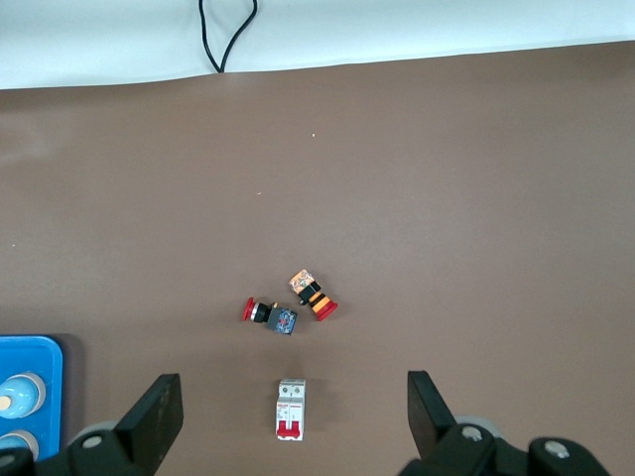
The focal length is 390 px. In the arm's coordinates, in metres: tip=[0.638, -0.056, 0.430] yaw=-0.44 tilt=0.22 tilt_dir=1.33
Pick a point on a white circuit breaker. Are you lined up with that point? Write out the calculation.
White circuit breaker: pixel (291, 409)
Spot straight below the gripper: (322, 305)
Gap right in the picture ≈ -0.042 m
Gap up in the picture ≈ -0.138 m
Picture right, in the arm's axes = (cos(yaw), sin(yaw)) = (cos(-0.44), sin(-0.44)) = (0.905, -0.426)
Picture up, in the arm's axes = (-sin(yaw), cos(yaw)) = (0.426, 0.905)
Move = gap right × picture right + gap up × picture up = -0.042 × (0.905, -0.426) + (-0.138) × (0.426, 0.905) = (-0.097, -0.107) m
New position = tip + move = (0.638, -0.056) + (-0.097, -0.107) = (0.541, -0.163) m
Length of the move = √((-0.097)² + (-0.107)²) = 0.144 m
Lined up (within 0.02 m)? 0.144 ≥ 0.02, so no
